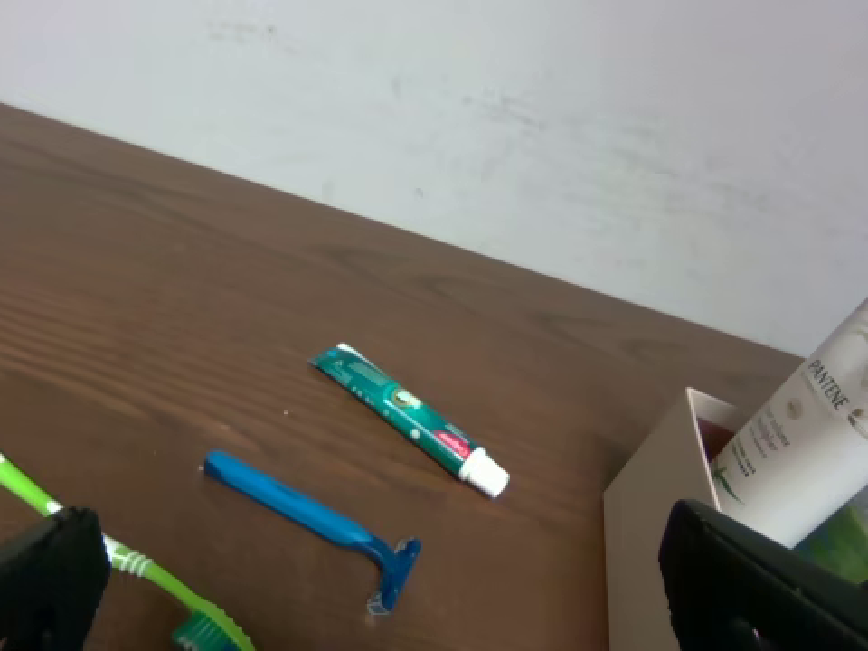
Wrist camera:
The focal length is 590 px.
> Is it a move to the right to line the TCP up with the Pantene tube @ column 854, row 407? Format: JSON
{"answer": true}
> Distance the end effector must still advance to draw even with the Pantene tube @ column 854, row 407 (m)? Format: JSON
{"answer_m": 0.127}
